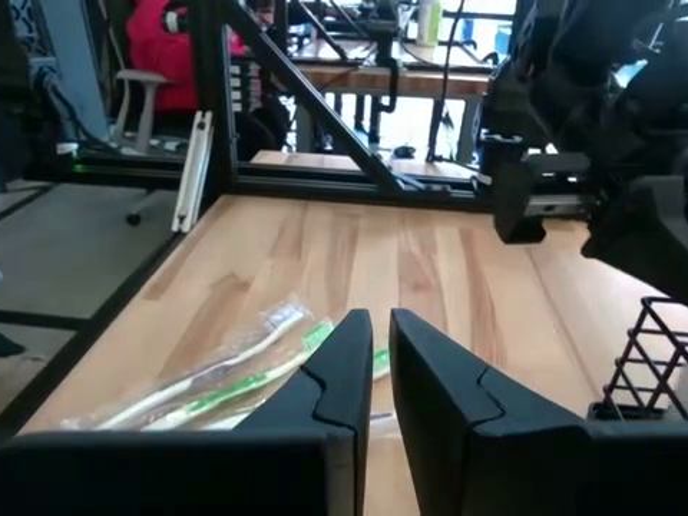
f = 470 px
Say the depth of pixel x=55, y=291.
A: 111.6 inches
B: 71.6 inches
B
Depth reading at pixel x=420, y=396?
A: 3.2 inches
B: 1.6 inches
C: 4.6 inches
D: 2.2 inches
A
Tell me how far it is between pixel x=506, y=303 and pixel x=55, y=291.
A: 74.8 inches
B: 105.5 inches
C: 53.0 inches
A
Distance from camera: which is greater, pixel x=35, y=56 or pixel x=106, y=328?
A: pixel x=35, y=56
B: pixel x=106, y=328
A
When you look at this photo, can you tell me which of the two, pixel x=634, y=166 or pixel x=197, y=291, is positioned farther away from the camera that took it?
A: pixel x=197, y=291
B: pixel x=634, y=166
A
Please tell me the depth of pixel x=506, y=303 as seen from the camera.
A: 16.5 inches
B: 32.9 inches
A
